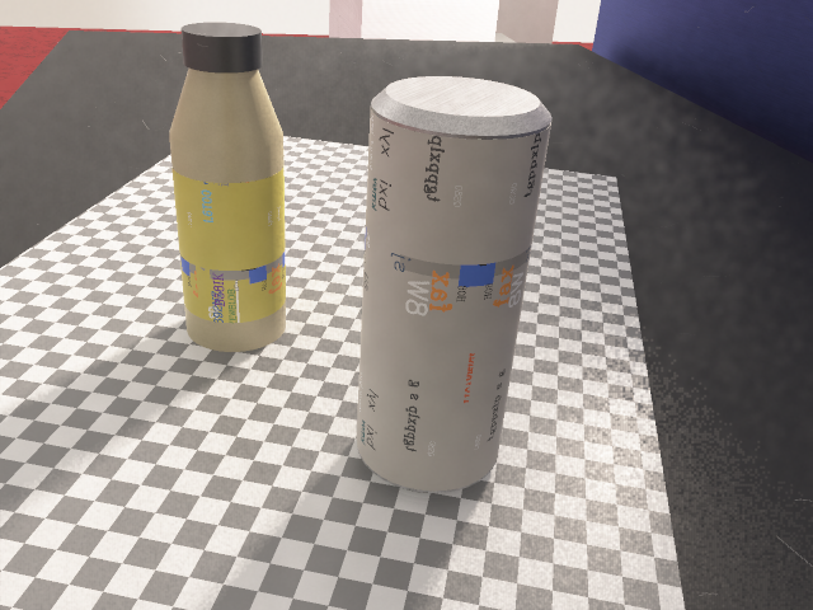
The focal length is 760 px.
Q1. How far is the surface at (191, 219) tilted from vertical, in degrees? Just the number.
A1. 0

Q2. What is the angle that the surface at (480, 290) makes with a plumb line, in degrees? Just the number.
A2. 0

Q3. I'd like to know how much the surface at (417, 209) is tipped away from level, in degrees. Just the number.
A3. 90

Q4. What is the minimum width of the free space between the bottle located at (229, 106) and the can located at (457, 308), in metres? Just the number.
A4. 0.071

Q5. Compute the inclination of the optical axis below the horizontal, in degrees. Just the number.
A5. 29

